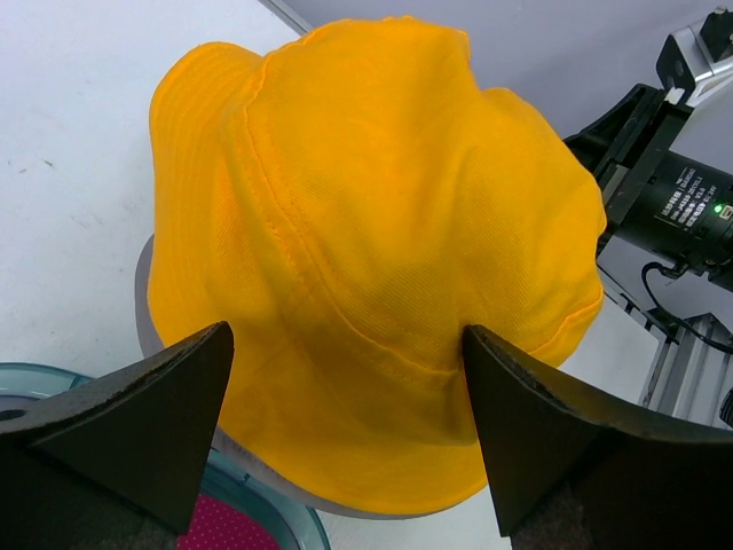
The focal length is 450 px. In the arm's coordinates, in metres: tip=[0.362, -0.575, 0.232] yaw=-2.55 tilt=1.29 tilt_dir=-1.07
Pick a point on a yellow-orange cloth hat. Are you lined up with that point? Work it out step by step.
Yellow-orange cloth hat: pixel (360, 205)
Where the gripper would land if it went straight down: (348, 332)
Error right in the image ≈ -0.009 m, ignoring height (the point only appears right of the landing spot because of the viewpoint)
Error up in the image ≈ 0.025 m
Image right, in the arm's axes = (cos(yaw), sin(yaw)) = (cos(-2.55), sin(-2.55)) = (-0.830, -0.558)
Image up, in the arm's axes = (-sin(yaw), cos(yaw)) = (0.558, -0.830)
Move = error right · image right + error up · image up = -0.009 · (-0.830, -0.558) + 0.025 · (0.558, -0.830) = (0.021, -0.016) m
Target = tip + move = (0.362, -0.575) + (0.021, -0.016) = (0.383, -0.591) m
Length of the move = √(0.021² + (-0.016)²) = 0.026 m
Lined up (within 0.02 m)? 0.026 ≥ 0.02, so no
